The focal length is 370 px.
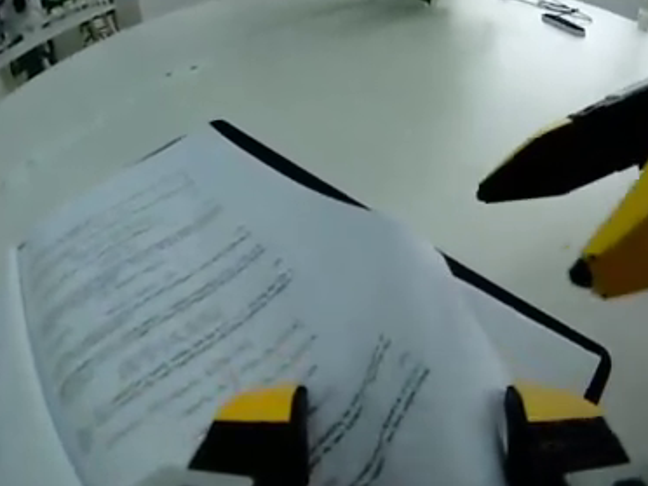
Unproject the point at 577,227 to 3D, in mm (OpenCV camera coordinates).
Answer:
(148, -8, 179)

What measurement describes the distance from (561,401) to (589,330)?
7.5cm

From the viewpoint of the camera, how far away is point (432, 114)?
276 millimetres

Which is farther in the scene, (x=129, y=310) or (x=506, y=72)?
(x=506, y=72)

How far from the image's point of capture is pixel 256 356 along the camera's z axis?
0.461ft

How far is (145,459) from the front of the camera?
0.112 metres

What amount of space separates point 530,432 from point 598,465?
2.4 centimetres

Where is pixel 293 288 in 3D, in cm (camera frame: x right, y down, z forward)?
(-1.4, 2.0, 16.2)

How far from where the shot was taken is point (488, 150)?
0.777 ft

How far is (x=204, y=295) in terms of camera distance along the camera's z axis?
16.3cm

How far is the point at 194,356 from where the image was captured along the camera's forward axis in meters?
0.142

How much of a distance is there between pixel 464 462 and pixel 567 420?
0.135ft

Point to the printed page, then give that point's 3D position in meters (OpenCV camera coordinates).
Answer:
(213, 307), at (-0.050, 0.029, 0.159)

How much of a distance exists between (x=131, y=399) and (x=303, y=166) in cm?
17.2

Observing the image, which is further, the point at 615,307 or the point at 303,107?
the point at 303,107

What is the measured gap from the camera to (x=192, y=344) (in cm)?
14.6

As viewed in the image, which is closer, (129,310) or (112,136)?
(129,310)

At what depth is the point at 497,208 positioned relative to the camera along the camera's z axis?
19.6 centimetres
